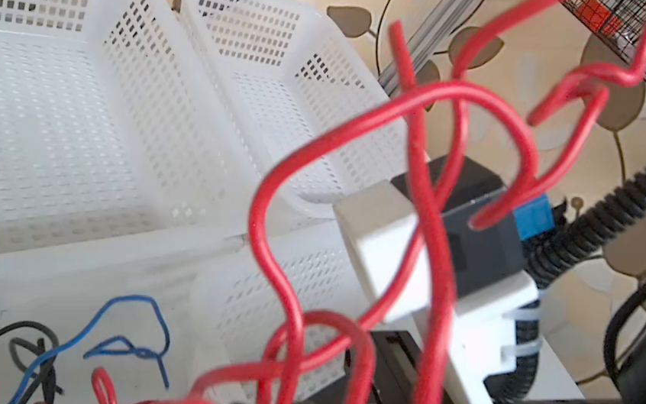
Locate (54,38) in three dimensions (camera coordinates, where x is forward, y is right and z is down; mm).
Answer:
(519, -296, -168)

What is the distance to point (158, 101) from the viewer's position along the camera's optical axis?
19.28 inches

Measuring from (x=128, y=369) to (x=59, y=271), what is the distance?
0.125 metres

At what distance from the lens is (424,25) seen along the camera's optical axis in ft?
2.962

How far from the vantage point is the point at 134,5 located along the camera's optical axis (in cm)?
51.9

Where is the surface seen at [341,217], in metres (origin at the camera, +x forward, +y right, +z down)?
(0.155, 0.005, 0.003)

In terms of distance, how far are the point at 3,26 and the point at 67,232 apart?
0.787 ft

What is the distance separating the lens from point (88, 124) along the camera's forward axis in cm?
48.2

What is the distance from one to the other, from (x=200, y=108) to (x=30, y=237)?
0.173 metres

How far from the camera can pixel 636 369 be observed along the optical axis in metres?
0.193

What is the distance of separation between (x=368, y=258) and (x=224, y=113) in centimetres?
33.9

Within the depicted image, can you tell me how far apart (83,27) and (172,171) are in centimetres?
21.1

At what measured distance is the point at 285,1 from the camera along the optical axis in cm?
68.2

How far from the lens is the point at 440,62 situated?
92.7 cm

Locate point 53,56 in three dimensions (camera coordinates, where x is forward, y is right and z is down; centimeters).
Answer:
(50.5, -28.8, -14.5)

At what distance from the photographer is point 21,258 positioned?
0.891 ft

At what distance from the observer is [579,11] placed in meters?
0.662
